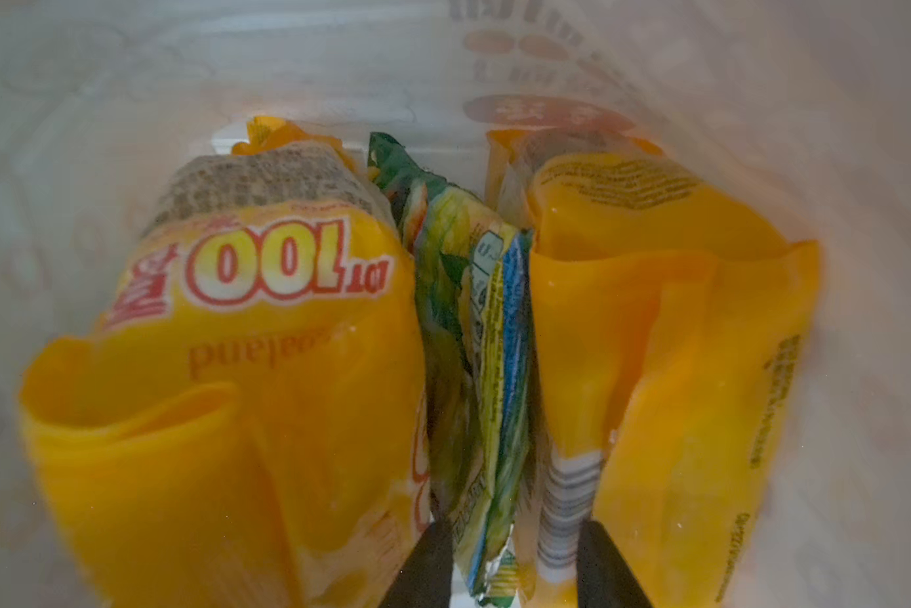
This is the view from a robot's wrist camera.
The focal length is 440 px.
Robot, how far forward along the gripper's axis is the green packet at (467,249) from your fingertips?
about 4.7 cm

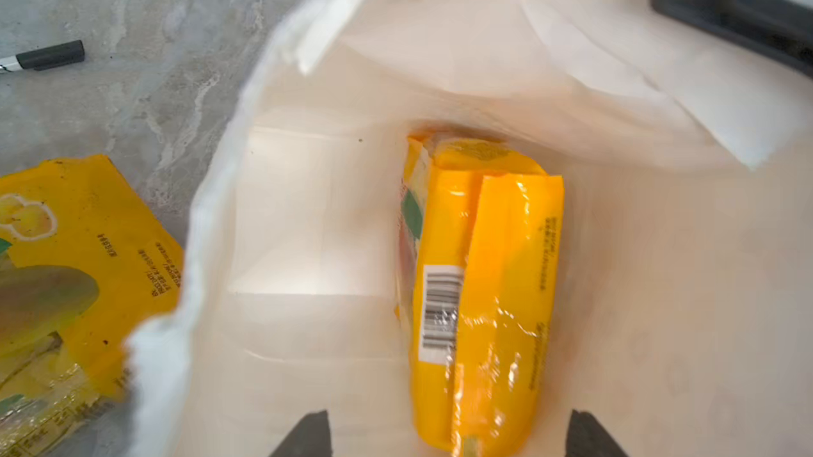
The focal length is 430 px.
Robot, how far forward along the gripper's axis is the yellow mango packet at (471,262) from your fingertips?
about 7.5 cm

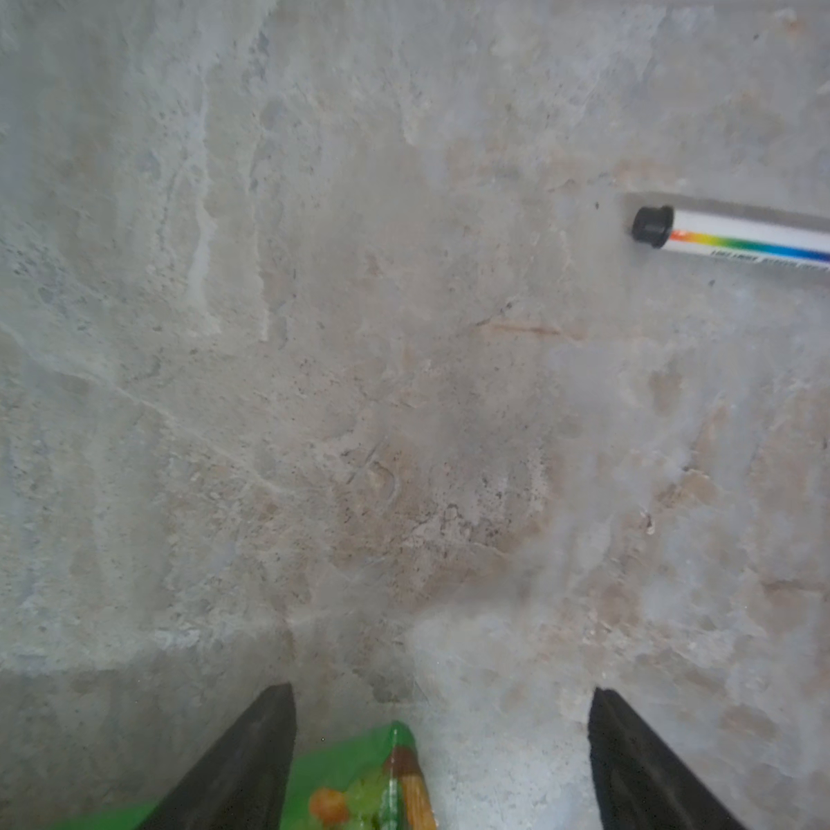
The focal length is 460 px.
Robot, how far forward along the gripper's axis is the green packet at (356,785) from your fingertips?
about 0.5 cm

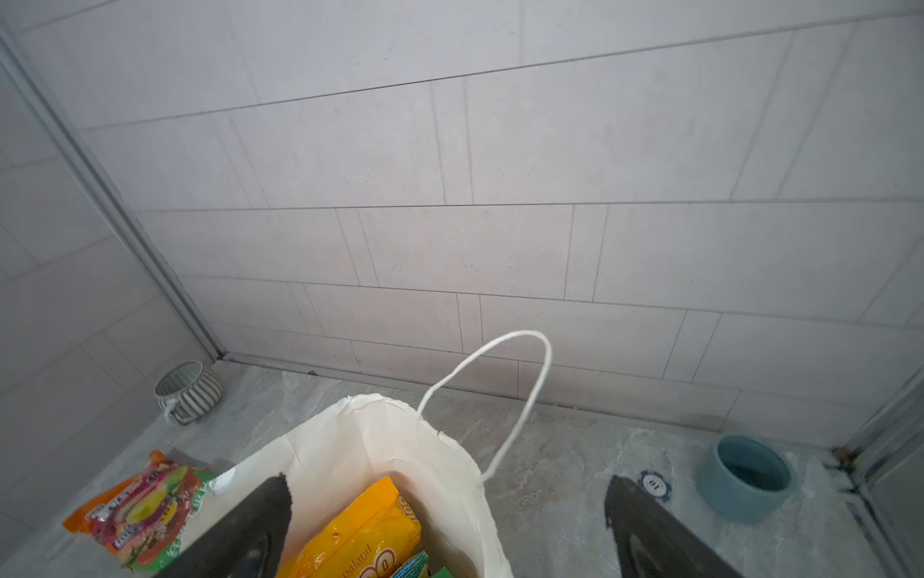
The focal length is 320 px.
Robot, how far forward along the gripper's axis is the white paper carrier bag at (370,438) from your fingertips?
about 16.9 cm

